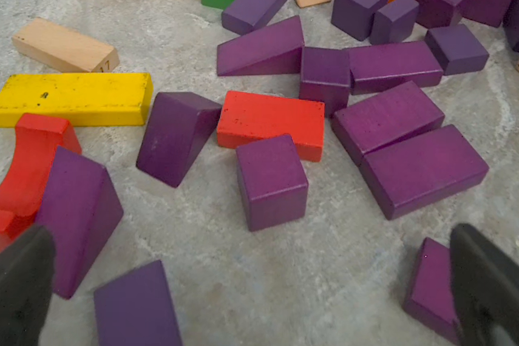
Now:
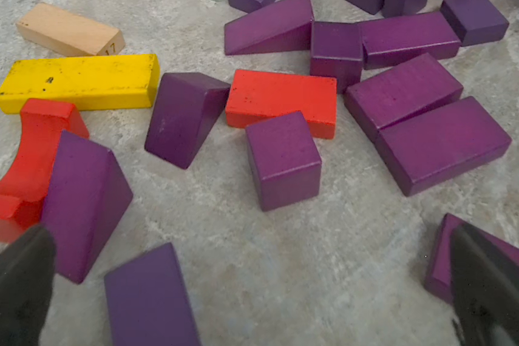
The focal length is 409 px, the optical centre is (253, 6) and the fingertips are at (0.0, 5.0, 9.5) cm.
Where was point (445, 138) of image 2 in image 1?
[426, 164]
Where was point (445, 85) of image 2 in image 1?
[427, 112]
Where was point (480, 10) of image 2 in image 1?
[462, 40]
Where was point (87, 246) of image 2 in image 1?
[77, 262]
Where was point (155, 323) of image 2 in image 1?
[143, 339]
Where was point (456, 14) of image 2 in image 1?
[439, 44]
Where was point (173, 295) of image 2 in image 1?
[161, 310]
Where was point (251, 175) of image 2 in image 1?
[239, 195]
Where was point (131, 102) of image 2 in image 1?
[124, 119]
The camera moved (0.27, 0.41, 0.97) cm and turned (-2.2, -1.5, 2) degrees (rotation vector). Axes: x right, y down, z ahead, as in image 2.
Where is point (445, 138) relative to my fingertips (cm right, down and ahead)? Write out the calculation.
Same point in image 1: (426, 164)
Lens distortion: small
With the camera's turn undone = (426, 164) rotated by (2.2, 1.5, -2) degrees = (441, 142)
Shift in x = 441 − 445 = -4 px, too small to triangulate
Depth by eye ≈ 20.4 cm
Right of the camera ≈ 9.6 cm
Down from the camera ≈ 6.2 cm
From the fingertips = (right, down, depth) − fingertips = (9.6, 6.2, 20.4) − (0.0, 5.0, 9.5) = (9.6, 1.2, 10.9) cm
Between the fingers? no
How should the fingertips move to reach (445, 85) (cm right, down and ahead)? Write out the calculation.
Same point in image 1: (427, 112)
Lens distortion: small
With the camera's turn undone = (427, 112) rotated by (2.2, 1.5, -2) degrees = (442, 90)
Shift in y = 90 − 85 = 5 px, too small to triangulate
Depth by eye ≈ 22.7 cm
Right of the camera ≈ 10.6 cm
Down from the camera ≈ 4.1 cm
From the fingertips = (right, down, depth) − fingertips = (10.6, 4.1, 22.7) − (0.0, 5.0, 9.5) = (10.6, -0.9, 13.2) cm
Between the fingers? no
